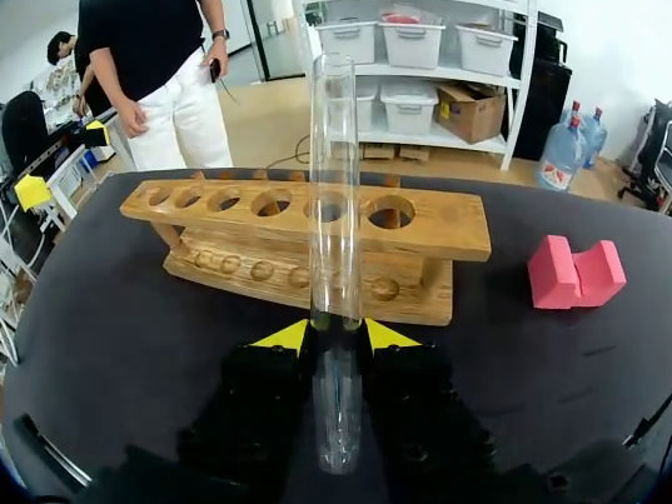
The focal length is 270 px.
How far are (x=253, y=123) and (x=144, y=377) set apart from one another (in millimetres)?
2397

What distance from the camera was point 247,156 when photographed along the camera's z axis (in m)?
1.771

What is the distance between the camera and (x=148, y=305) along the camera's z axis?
196 millimetres

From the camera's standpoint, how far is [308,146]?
1722 mm

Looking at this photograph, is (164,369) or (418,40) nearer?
(164,369)

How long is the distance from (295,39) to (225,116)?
1353mm

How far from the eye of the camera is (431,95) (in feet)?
3.816

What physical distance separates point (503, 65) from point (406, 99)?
56.0 centimetres

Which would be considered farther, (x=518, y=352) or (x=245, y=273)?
(x=245, y=273)

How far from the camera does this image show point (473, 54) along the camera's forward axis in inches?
33.06

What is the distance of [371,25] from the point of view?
0.871 m

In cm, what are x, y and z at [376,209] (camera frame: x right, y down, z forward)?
(1.9, -2.0, 12.2)

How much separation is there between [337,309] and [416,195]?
0.063 meters

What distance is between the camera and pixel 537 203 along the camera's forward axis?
212 mm

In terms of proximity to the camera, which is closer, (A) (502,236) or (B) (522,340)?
(B) (522,340)

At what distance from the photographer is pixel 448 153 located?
4.775ft

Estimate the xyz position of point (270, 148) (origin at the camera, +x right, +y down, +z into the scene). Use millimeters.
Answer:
(-482, -750, 1788)
